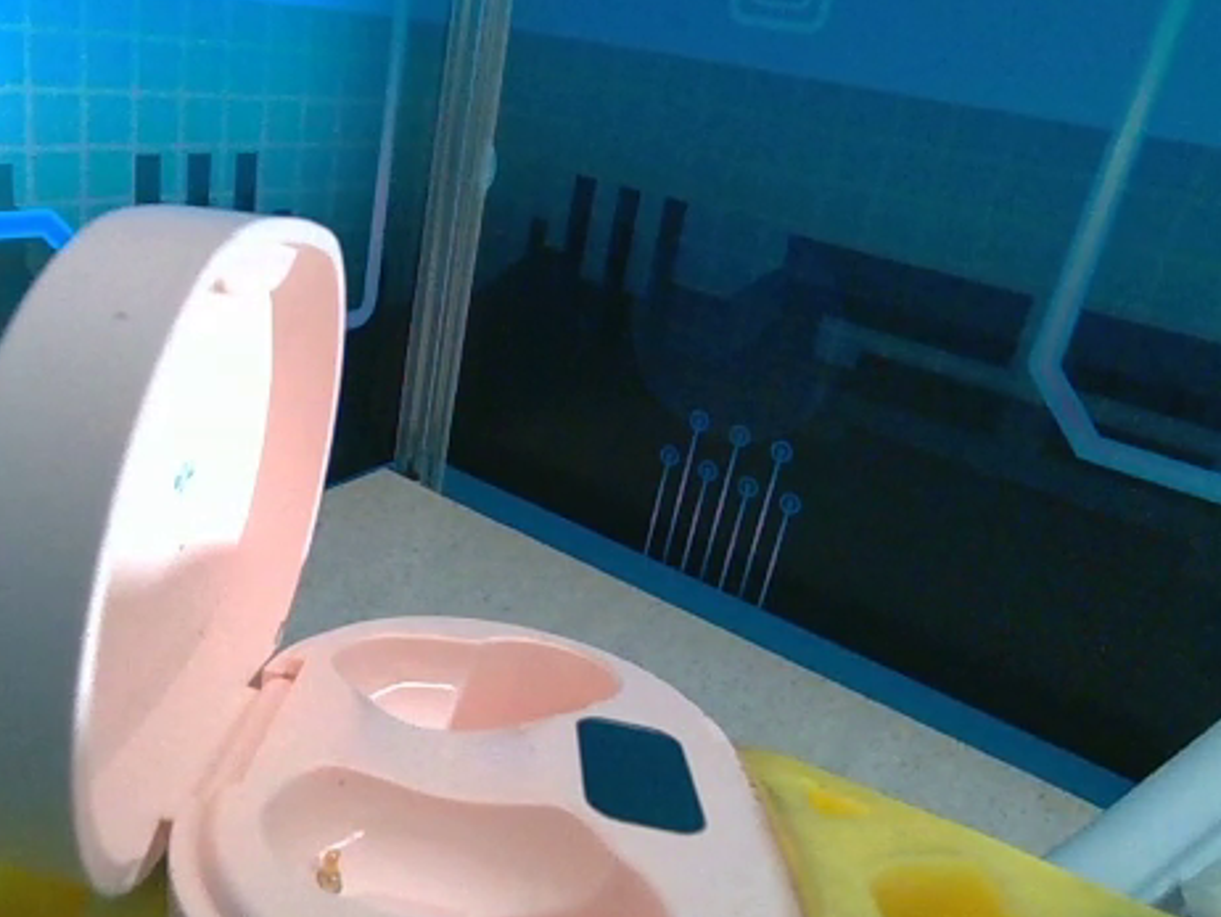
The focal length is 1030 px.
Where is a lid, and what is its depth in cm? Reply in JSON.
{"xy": [75, 617], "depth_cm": 5.5}
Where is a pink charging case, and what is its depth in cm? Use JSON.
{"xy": [455, 841], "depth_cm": 7.3}
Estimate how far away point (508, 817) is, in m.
0.07
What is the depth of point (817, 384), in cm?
78.3
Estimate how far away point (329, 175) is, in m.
0.83
